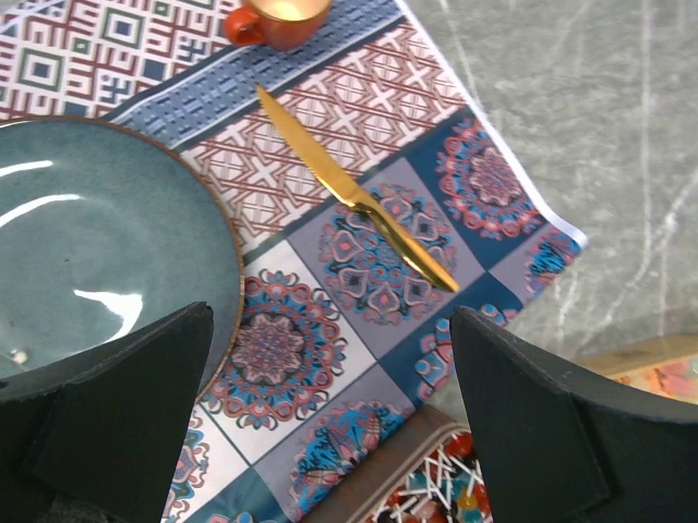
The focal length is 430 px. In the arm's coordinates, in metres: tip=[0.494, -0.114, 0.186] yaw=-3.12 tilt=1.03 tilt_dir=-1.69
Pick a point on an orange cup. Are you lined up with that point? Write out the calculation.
Orange cup: at (278, 16)
Going straight down, the gripper lands at: (287, 317)
Gap right in the picture ≈ -0.017 m
Gap up in the picture ≈ 0.188 m
Picture right, in the arm's axes = (cos(yaw), sin(yaw)) = (cos(-3.12), sin(-3.12)) = (-1.000, -0.022)
Picture up, in the arm's axes = (-sin(yaw), cos(yaw)) = (0.022, -1.000)
Move = gap right × picture right + gap up × picture up = -0.017 × (-1.000, -0.022) + 0.188 × (0.022, -1.000) = (0.021, -0.188) m
Target = tip + move = (0.494, -0.114) + (0.021, -0.188) = (0.515, -0.302) m
Distance to move = √(0.021² + (-0.188)²) = 0.189 m
Lined up (within 0.02 m)? 0.189 ≥ 0.02, so no
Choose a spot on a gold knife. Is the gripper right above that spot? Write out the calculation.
Gold knife: at (354, 202)
Going straight down, the gripper lands at: (287, 317)
Gap right in the picture ≈ 0.048 m
Gap up in the picture ≈ 0.087 m
Picture right, in the arm's axes = (cos(yaw), sin(yaw)) = (cos(-3.12), sin(-3.12)) = (-1.000, -0.022)
Picture up, in the arm's axes = (-sin(yaw), cos(yaw)) = (0.022, -1.000)
Move = gap right × picture right + gap up × picture up = 0.048 × (-1.000, -0.022) + 0.087 × (0.022, -1.000) = (-0.046, -0.088) m
Target = tip + move = (0.494, -0.114) + (-0.046, -0.088) = (0.448, -0.202) m
Distance to move = √((-0.046)² + (-0.088)²) = 0.099 m
Lined up (within 0.02 m)? 0.099 ≥ 0.02, so no
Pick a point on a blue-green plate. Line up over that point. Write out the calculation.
Blue-green plate: at (98, 240)
Going straight down, the gripper lands at: (287, 317)
Gap right in the picture ≈ -0.125 m
Gap up in the picture ≈ 0.048 m
Picture right, in the arm's axes = (cos(yaw), sin(yaw)) = (cos(-3.12), sin(-3.12)) = (-1.000, -0.022)
Picture up, in the arm's axes = (-sin(yaw), cos(yaw)) = (0.022, -1.000)
Move = gap right × picture right + gap up × picture up = -0.125 × (-1.000, -0.022) + 0.048 × (0.022, -1.000) = (0.126, -0.045) m
Target = tip + move = (0.494, -0.114) + (0.126, -0.045) = (0.620, -0.159) m
Distance to move = √(0.126² + (-0.045)²) = 0.134 m
Already lined up (within 0.02 m)? 0.134 ≥ 0.02, so no
